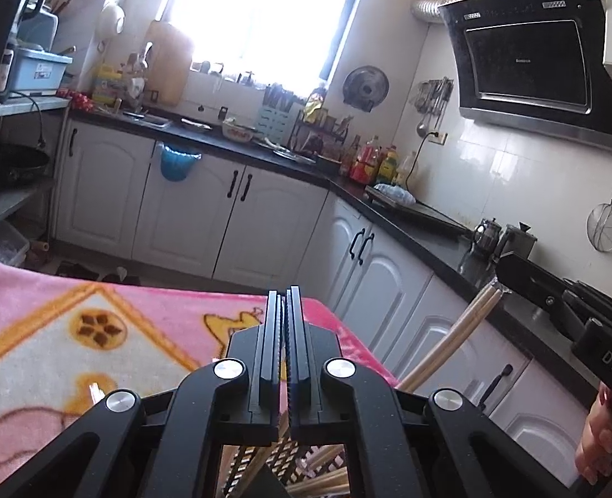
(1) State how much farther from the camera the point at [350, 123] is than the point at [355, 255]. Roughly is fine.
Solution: Approx. 0.7 metres
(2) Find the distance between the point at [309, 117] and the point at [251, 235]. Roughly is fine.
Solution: Approx. 0.8 metres
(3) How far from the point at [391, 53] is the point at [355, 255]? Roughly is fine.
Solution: Approx. 1.5 metres
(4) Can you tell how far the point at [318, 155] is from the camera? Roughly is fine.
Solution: Approx. 1.8 metres
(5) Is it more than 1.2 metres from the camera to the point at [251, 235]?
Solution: Yep
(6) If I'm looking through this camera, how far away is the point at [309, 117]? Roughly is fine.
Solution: Approx. 1.9 metres
